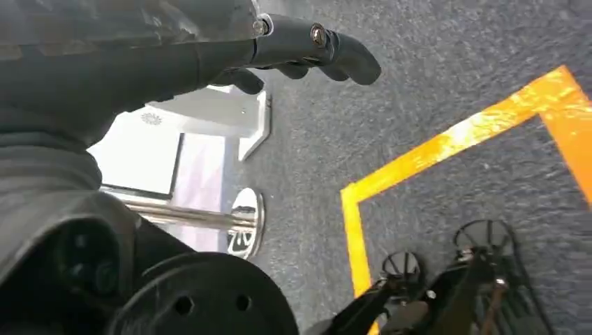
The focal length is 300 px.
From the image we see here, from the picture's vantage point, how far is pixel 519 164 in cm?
52.4

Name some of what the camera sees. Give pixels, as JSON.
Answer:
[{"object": "carpet floor", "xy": [433, 84]}, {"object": "white kiosk", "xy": [203, 112]}]
